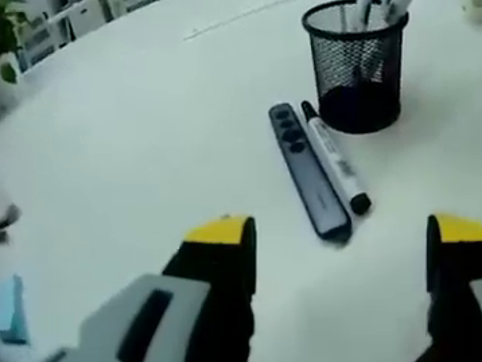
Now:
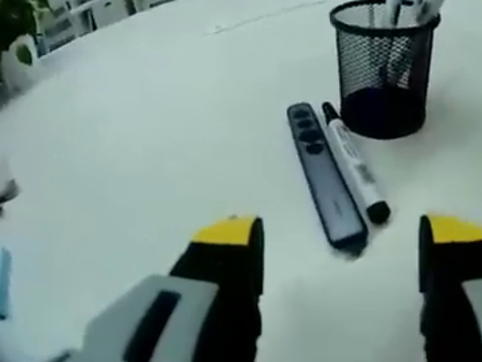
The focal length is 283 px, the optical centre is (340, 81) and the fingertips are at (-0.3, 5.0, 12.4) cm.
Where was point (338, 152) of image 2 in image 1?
[319, 150]
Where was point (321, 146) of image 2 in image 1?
[302, 144]
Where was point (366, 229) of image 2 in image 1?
[350, 220]
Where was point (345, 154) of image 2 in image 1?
[326, 150]
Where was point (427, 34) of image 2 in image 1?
[396, 33]
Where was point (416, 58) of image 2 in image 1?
[387, 57]
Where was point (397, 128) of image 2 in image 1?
[374, 122]
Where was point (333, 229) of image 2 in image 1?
[320, 222]
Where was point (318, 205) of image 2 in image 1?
[305, 200]
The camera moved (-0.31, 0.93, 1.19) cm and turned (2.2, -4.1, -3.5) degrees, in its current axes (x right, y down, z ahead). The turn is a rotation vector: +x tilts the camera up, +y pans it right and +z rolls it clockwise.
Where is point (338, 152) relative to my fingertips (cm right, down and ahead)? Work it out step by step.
Match in image 1: (319, 150)
Lens distortion: small
Corrected for the turn = (319, 150) rotated by (-2.2, 4.1, 3.5) degrees = (335, 161)
Shift in y = 161 - 152 = 9 px, too small to triangulate
Estimated depth ≈ 21.1 cm
Right of the camera = (x - centre x) · depth / focal length = (338 - 340) · 21.1 / 283 = -0.1 cm
Down from the camera = (y - centre y) · depth / focal length = (152 - 81) · 21.1 / 283 = 5.3 cm
From the fingertips = (right, down, depth) - fingertips = (-0.1, 5.3, 21.1) - (-0.3, 5.0, 12.4) = (0.2, 0.3, 8.7) cm
If I closed now, would that point be between the fingertips? no
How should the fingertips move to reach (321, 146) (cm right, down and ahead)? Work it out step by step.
Match in image 1: (302, 144)
Lens distortion: small
Corrected for the turn = (302, 144) rotated by (-2.2, 4.1, 3.5) degrees = (318, 153)
Shift in y = 153 - 146 = 7 px, too small to triangulate
Estimated depth ≈ 21.3 cm
Right of the camera = (x - centre x) · depth / focal length = (321 - 340) · 21.3 / 283 = -1.4 cm
Down from the camera = (y - centre y) · depth / focal length = (146 - 81) · 21.3 / 283 = 4.9 cm
From the fingertips = (right, down, depth) - fingertips = (-1.4, 4.9, 21.3) - (-0.3, 5.0, 12.4) = (-1.1, -0.1, 8.9) cm
If I closed now, would that point be between the fingertips? no
